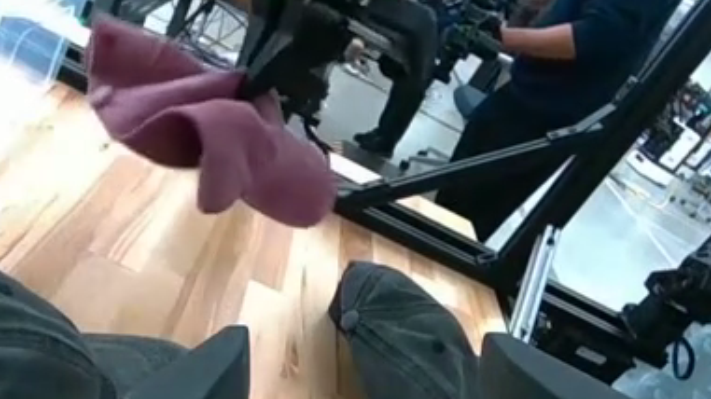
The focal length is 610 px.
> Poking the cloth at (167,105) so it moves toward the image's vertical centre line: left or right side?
left
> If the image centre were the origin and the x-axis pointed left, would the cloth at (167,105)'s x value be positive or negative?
positive
